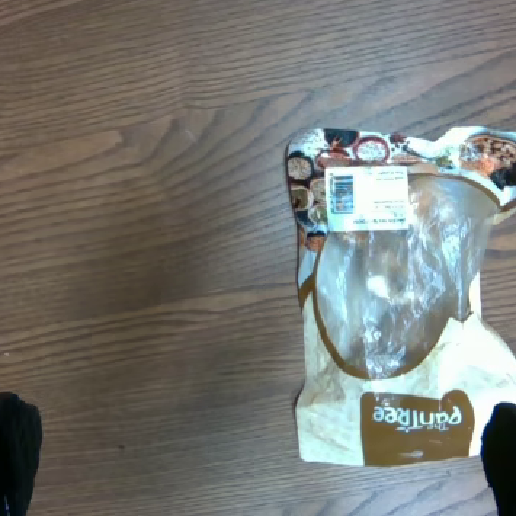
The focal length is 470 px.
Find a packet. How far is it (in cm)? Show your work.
Pixel: (401, 198)
Endpoints: (412, 137), (418, 461)
Span in pixels = √((418 - 412)² + (461 - 137)²) = 324 px
Actual span ≈ 20.4 cm
Distance from the camera = focal length × actual span / span in pixels = 470 × 20.4 / 324 = 29.6 cm
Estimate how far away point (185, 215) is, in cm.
32.1
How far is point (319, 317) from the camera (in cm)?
31.6
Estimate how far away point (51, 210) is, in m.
0.323
